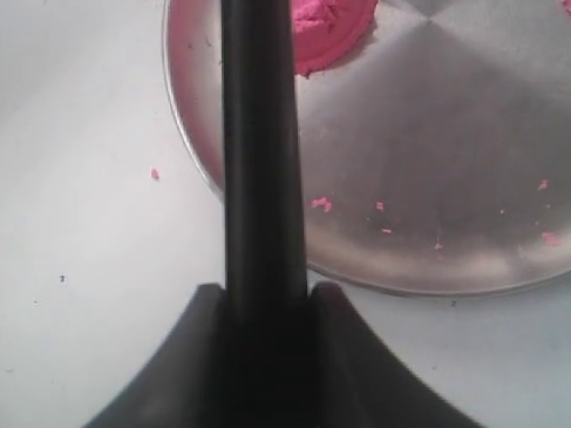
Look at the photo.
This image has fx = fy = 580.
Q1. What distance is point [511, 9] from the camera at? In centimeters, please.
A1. The depth is 27.7 cm.

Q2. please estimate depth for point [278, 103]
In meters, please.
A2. I'd estimate 0.116 m.

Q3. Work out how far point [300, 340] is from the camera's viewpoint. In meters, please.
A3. Roughly 0.112 m from the viewpoint.

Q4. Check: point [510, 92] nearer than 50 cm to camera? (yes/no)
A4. yes

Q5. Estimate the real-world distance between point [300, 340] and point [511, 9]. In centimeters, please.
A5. Best guess: 22.9 cm.

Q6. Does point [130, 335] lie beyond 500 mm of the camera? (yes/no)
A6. no

